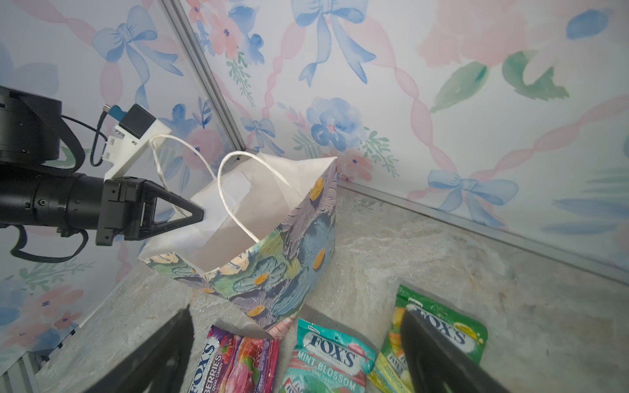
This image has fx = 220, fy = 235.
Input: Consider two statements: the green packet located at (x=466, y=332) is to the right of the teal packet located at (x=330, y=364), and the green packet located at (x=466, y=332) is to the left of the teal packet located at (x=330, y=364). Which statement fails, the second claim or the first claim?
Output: The second claim.
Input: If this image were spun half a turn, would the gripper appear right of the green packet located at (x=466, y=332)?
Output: Yes.
